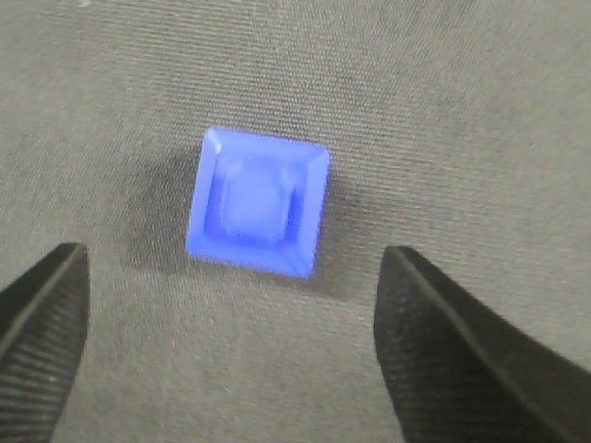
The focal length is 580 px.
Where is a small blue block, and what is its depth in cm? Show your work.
Pixel: (259, 193)
Endpoints: (247, 266), (269, 137)
Apparent size = √((269 - 247)² + (266 - 137)²) = 131 px
Real size ≈ 4.7 cm
Depth = focal length × real size / apparent size = 580 × 4.7 / 131 = 20.8 cm
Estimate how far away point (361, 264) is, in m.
0.271
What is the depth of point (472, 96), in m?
0.275
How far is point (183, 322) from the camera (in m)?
0.275
